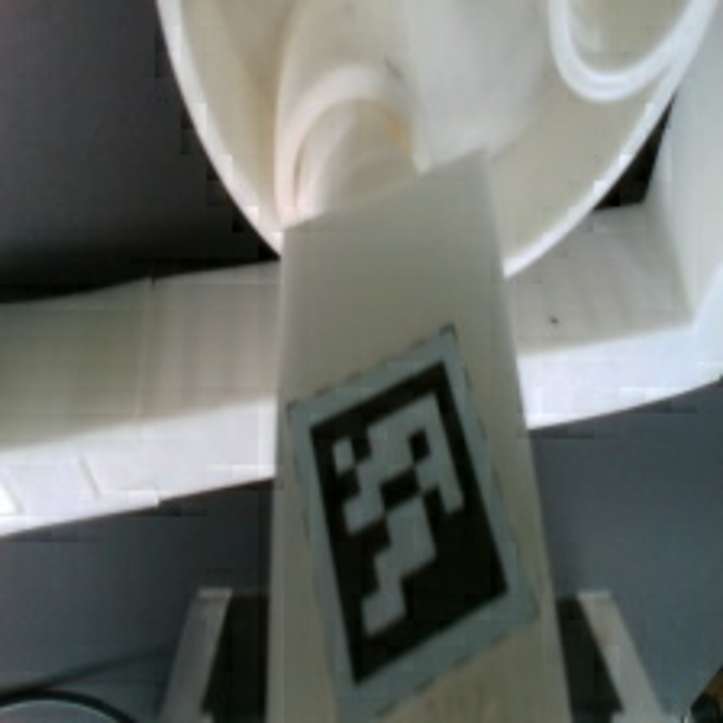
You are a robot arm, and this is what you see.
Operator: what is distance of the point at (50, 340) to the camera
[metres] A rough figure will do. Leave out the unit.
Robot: 0.14
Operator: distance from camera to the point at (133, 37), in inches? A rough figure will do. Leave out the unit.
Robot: 5
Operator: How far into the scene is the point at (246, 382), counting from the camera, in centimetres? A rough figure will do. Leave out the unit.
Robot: 14
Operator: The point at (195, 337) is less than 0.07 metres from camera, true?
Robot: no
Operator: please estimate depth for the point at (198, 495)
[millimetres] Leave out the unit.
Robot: 201
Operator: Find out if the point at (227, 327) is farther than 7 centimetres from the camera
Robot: yes
